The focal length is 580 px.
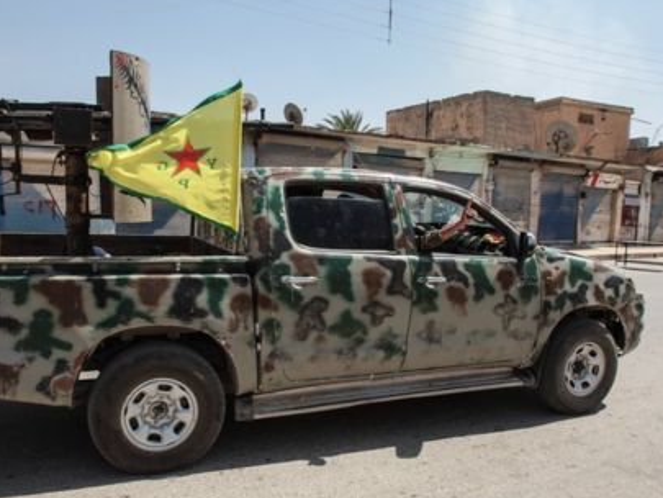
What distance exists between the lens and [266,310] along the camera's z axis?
3.54 meters

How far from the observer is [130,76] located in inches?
300

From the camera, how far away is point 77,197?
3854 millimetres

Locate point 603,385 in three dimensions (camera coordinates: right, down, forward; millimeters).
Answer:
(2114, 1073, 4814)

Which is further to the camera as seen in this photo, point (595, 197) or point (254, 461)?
point (595, 197)

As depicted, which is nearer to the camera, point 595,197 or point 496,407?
point 496,407

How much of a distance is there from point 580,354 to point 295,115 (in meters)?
13.8

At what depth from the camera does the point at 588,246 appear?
25.6 meters

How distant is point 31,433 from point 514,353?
3.49 metres

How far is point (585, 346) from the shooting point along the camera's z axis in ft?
15.6

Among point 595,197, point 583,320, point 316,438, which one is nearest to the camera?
point 316,438

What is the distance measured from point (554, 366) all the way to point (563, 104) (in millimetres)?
32475

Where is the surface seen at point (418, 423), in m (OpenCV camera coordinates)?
(0.63, 1.29, 4.40)

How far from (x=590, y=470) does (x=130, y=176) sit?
130 inches

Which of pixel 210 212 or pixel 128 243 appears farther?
pixel 128 243

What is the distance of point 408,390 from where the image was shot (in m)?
4.02

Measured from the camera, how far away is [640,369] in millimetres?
6166

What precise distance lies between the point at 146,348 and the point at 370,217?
5.65 feet

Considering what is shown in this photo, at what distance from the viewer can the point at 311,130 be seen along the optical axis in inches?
659

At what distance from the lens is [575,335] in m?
4.66

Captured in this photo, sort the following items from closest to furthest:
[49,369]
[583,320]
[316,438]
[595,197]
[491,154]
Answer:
[49,369] < [316,438] < [583,320] < [491,154] < [595,197]

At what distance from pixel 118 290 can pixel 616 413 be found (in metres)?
3.93

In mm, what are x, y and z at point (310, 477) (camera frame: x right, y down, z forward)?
(-131, 1348, 3441)
